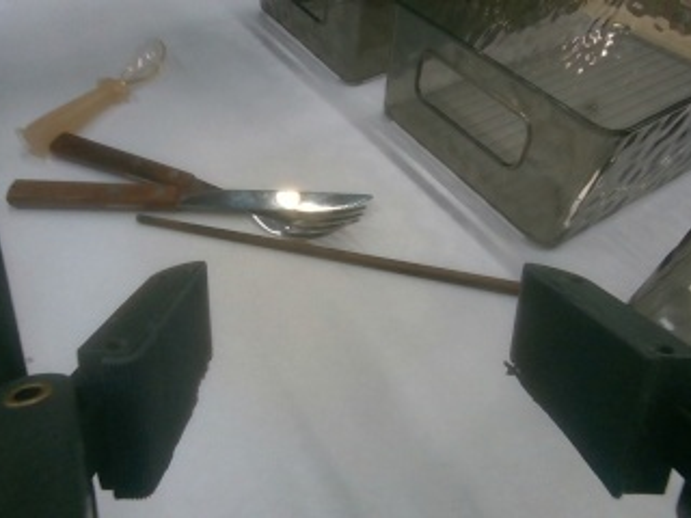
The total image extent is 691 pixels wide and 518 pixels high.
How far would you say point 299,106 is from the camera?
32.8 centimetres

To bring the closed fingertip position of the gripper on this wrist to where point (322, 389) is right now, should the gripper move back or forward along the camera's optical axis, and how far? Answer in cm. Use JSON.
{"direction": "forward", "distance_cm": 8.8}

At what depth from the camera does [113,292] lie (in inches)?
8.86

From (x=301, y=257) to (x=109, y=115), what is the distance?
183mm

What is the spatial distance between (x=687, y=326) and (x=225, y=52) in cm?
34.9

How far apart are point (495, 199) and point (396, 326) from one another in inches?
3.88

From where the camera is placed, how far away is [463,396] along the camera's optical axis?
203 mm

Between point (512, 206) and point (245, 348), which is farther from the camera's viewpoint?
point (512, 206)

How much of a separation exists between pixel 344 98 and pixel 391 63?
0.053 meters

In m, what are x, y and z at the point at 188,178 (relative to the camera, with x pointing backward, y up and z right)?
(-0.266, 0.047, -0.091)

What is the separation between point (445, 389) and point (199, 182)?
17.4cm

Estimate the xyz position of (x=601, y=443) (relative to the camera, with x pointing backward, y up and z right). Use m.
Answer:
(-0.078, -0.030, 0.041)

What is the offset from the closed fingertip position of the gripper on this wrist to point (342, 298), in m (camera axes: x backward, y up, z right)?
(-0.117, -0.013, -0.004)

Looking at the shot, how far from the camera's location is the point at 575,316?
0.274 ft

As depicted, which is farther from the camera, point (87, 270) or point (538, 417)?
point (87, 270)

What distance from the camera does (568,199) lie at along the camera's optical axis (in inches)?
8.97

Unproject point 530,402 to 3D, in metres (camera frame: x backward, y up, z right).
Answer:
(-0.203, -0.061, 0.078)

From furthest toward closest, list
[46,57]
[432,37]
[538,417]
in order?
[46,57], [432,37], [538,417]

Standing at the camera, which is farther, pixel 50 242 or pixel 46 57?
pixel 46 57

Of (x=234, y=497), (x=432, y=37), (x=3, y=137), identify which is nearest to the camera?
(x=234, y=497)

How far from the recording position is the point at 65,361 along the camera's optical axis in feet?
0.659

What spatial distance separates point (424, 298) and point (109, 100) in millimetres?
256

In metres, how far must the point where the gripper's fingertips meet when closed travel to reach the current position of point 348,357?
0.105

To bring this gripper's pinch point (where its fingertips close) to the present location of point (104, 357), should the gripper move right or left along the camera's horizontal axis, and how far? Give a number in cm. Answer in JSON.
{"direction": "left", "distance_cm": 3.6}

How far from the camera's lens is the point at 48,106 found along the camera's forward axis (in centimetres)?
31.6

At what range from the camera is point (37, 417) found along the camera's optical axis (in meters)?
0.057

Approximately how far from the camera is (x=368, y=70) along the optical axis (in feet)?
1.126
